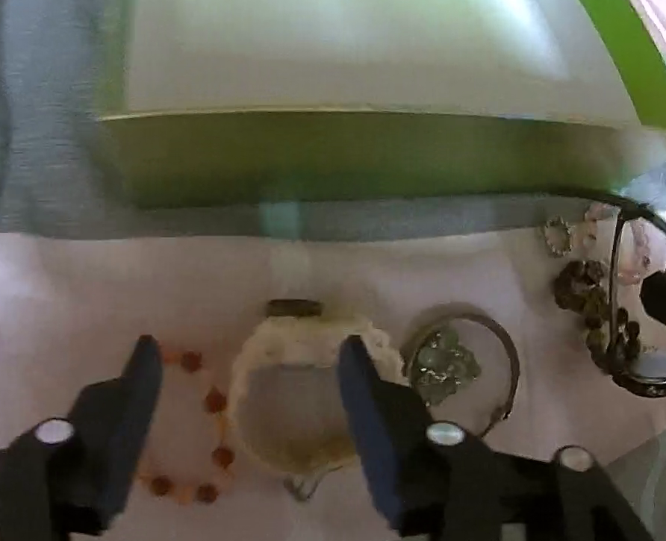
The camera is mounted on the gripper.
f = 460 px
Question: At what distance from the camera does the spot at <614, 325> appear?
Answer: 192 millimeters

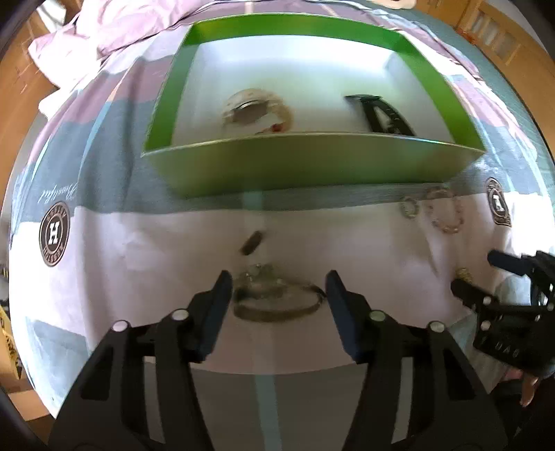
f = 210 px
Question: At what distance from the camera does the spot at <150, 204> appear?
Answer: 169 millimeters

